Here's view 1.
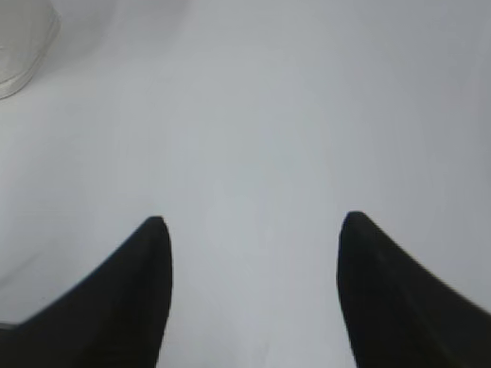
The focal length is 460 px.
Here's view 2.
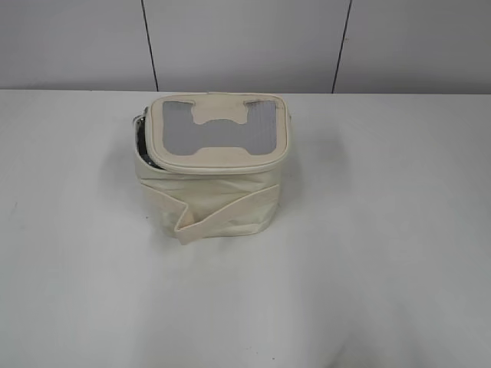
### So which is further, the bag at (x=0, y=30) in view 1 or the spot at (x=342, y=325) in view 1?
the bag at (x=0, y=30) in view 1

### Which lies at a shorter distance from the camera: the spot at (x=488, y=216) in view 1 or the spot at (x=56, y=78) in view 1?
the spot at (x=488, y=216) in view 1

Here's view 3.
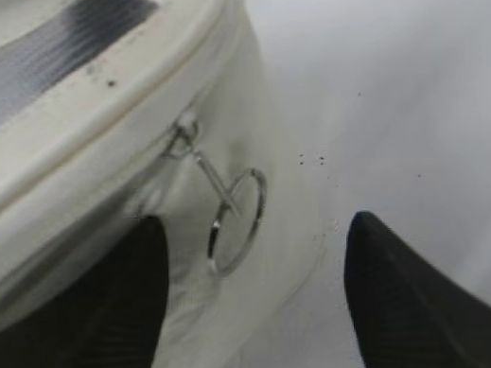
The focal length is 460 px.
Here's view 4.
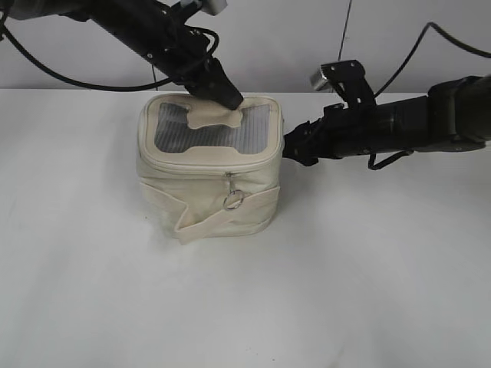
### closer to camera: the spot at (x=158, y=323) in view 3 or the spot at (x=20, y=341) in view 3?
the spot at (x=20, y=341) in view 3

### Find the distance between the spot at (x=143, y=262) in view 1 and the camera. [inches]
3.8 inches

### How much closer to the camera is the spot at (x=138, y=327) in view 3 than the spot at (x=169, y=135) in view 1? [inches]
12.9 inches

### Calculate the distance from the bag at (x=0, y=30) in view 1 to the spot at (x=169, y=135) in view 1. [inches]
6.8 inches

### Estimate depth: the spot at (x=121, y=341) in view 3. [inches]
3.5 inches

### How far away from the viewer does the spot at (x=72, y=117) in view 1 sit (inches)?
17.5 inches

